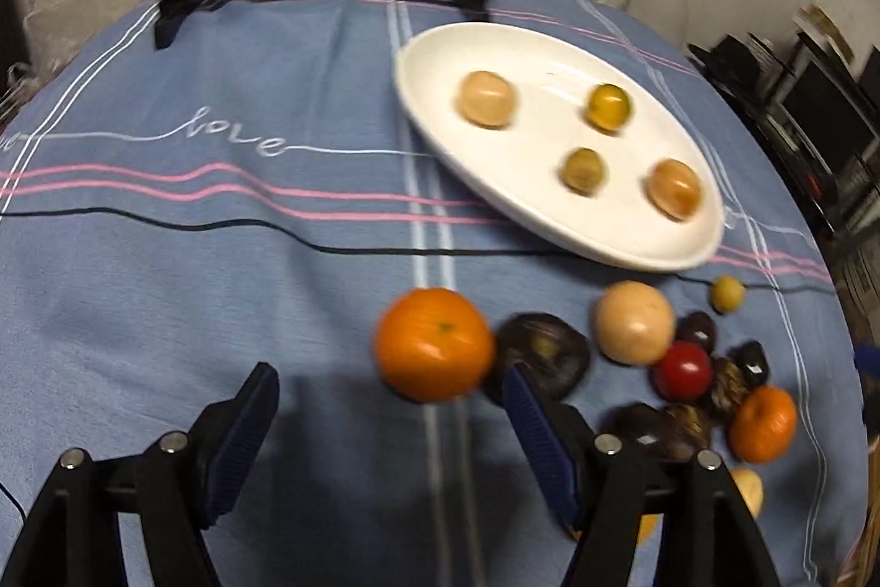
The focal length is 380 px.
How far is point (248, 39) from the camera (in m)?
0.283
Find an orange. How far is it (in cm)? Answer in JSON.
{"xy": [432, 344], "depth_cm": 13.0}
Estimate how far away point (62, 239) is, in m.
0.159
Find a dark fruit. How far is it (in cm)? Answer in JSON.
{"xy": [542, 342], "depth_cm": 14.6}
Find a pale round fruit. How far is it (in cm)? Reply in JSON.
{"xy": [631, 319], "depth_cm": 15.1}
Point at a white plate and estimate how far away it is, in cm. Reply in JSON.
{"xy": [511, 165], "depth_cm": 21.8}
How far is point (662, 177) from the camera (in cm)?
20.6
